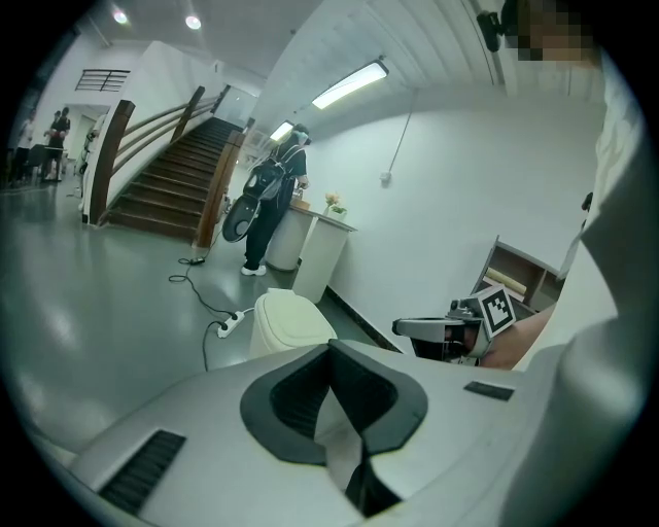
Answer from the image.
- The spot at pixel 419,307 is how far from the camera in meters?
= 1.01
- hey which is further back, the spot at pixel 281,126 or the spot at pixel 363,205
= spot at pixel 281,126
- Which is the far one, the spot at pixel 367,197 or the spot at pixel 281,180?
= spot at pixel 367,197
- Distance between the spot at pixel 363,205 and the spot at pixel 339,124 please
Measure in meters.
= 1.97
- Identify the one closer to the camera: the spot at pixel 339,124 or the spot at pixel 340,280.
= spot at pixel 340,280
